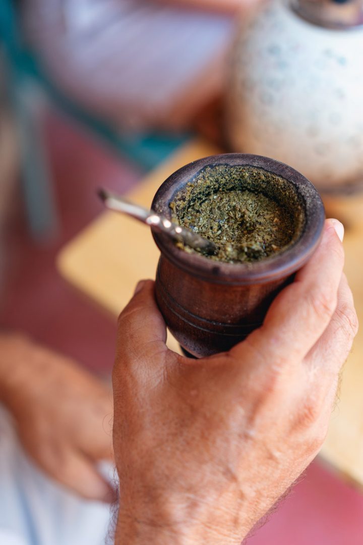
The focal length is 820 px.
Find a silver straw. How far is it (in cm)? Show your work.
Location: (157, 222)
Edges: (98, 192), (216, 251)
Size in the image = sqrt((216 - 98)**2 + (251 - 192)**2) = 132 px
Real size ~ 6.2 cm
Distance from the camera = focal length * real size / size in the image = 820 * 6.2 / 132 = 38.5 cm
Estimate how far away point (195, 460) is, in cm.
39.2
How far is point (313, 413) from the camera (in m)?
0.394
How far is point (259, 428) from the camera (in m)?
0.386
